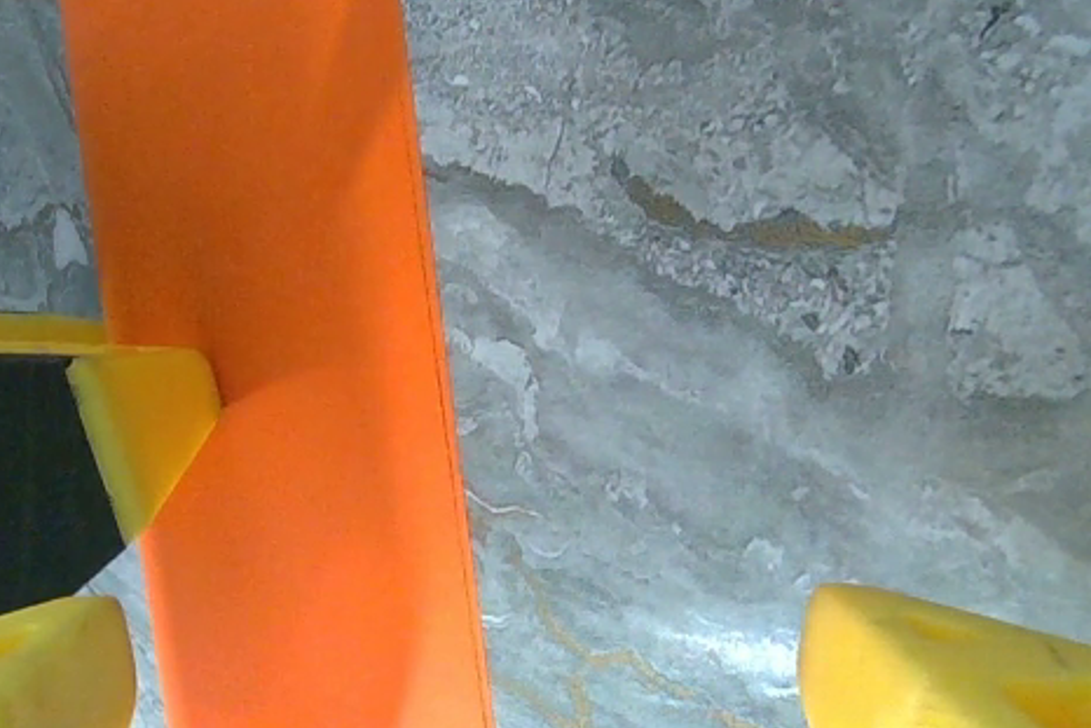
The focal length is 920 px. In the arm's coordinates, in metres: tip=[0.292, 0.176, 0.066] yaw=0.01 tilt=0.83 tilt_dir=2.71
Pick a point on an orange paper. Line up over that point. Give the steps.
Orange paper: at (237, 52)
Where the gripper would land: (719, 503)
Offset right in the image ≈ -0.107 m
Offset up in the image ≈ 0.073 m
Image right, in the arm's axes = (cos(yaw), sin(yaw)) = (cos(0.01), sin(0.01)) = (1.000, 0.010)
Image up, in the arm's axes = (-sin(yaw), cos(yaw)) = (-0.010, 1.000)
Move = offset right × image right + offset up × image up = -0.107 × (1.000, 0.010) + 0.073 × (-0.010, 1.000) = (-0.108, 0.072) m
Goal = tip + move = (0.292, 0.176) + (-0.108, 0.072) = (0.184, 0.248) m
Length of the move = √((-0.108)² + 0.072²) = 0.130 m
Already lined up (within 0.02 m)? 0.130 ≥ 0.02, so no
